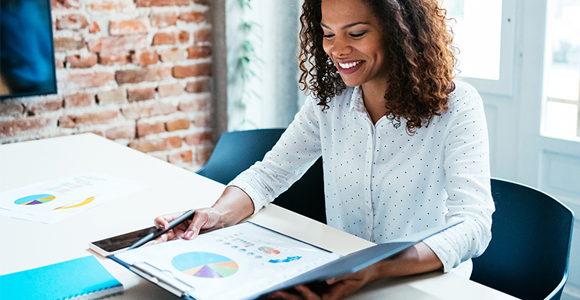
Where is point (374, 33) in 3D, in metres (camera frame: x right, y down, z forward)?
(0.19, -0.26, 1.17)

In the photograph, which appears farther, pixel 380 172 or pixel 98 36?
pixel 98 36

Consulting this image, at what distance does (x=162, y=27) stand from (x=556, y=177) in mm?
1921

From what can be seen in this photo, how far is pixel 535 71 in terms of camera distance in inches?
75.0

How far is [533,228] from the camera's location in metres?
1.13

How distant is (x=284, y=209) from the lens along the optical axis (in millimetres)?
1243

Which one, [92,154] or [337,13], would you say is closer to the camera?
[337,13]

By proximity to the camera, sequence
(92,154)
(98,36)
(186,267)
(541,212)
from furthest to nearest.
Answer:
1. (98,36)
2. (92,154)
3. (541,212)
4. (186,267)

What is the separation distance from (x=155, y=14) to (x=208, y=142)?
749 millimetres

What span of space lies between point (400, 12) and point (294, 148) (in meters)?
0.45

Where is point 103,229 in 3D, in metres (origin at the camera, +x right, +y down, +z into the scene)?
(-0.40, 0.17, 1.10)

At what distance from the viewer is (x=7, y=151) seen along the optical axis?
1.73 meters

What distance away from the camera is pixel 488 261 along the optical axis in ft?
4.06

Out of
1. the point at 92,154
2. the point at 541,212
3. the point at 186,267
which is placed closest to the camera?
the point at 186,267

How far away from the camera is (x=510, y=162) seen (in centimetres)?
204

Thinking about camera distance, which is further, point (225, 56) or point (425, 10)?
point (225, 56)

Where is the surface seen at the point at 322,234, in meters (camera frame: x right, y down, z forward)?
(0.07, 0.17, 1.06)

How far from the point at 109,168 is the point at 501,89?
148 centimetres

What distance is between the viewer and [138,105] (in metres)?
2.65

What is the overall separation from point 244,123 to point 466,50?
4.12 feet

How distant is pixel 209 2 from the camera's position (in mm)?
2770

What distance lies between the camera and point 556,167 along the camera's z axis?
1.90 meters

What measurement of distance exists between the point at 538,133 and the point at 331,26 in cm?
113
